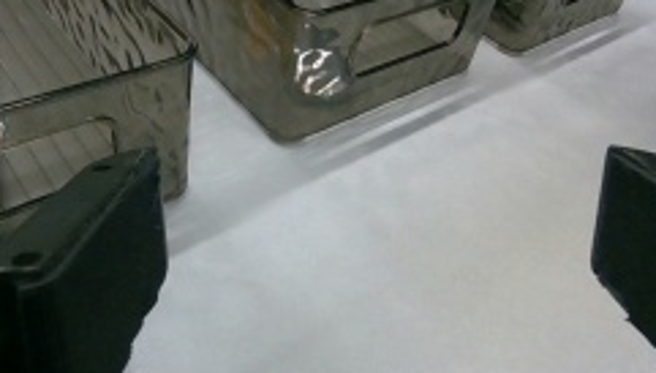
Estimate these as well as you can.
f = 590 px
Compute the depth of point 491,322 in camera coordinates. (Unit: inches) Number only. 9.6
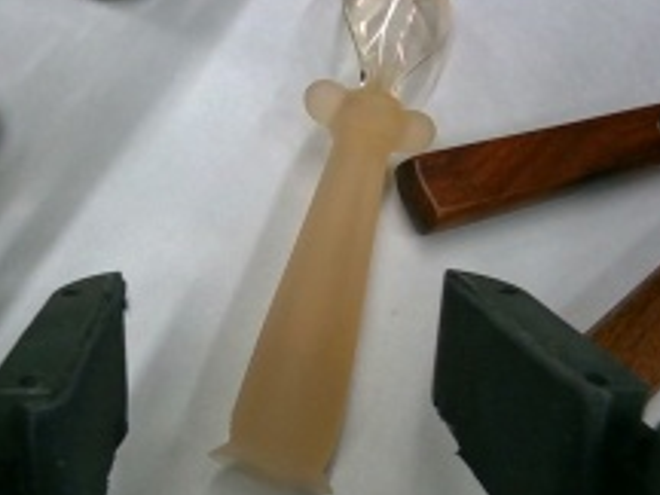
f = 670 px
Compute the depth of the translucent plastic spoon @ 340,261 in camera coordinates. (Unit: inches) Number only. 4.9
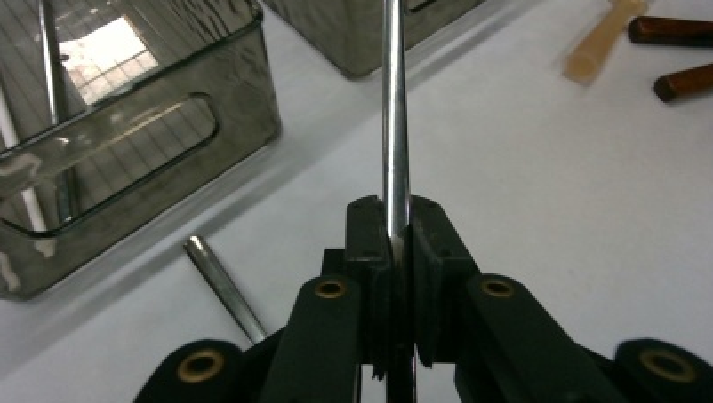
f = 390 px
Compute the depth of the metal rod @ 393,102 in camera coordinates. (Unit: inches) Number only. 4.7
